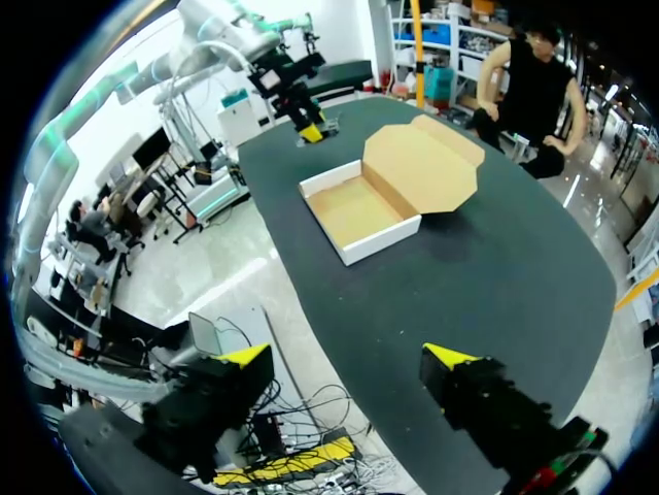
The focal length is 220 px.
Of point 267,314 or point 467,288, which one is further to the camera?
point 267,314

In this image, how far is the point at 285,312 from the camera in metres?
1.124

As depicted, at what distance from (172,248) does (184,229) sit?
0.740 feet

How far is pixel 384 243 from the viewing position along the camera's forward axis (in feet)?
1.122

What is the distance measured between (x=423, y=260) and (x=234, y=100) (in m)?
2.898

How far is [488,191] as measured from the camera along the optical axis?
1.300 ft

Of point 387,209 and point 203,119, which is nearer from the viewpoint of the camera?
point 387,209

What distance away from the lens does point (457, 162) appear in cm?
31.4

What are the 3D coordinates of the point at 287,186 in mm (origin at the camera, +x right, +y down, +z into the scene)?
(-134, -186, 479)

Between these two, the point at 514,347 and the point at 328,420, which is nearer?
the point at 514,347

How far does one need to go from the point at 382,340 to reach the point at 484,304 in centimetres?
17.1

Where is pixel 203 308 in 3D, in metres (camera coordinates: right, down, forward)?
(-0.950, 0.300, 1.211)

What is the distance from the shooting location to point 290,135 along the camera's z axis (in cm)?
63.5

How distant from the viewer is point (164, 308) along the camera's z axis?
127.0cm

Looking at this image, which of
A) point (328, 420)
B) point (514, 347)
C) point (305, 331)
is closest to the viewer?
point (514, 347)

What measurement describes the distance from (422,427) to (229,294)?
1330 millimetres

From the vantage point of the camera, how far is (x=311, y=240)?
38.4 cm

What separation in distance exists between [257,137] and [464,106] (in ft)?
9.441

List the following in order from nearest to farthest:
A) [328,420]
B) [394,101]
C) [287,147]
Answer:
[287,147], [394,101], [328,420]

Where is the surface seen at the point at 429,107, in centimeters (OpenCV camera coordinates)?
(107.5, -195.8, 201.8)

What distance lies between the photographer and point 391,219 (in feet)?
1.254

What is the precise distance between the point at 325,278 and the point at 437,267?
180mm

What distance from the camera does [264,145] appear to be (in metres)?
0.629
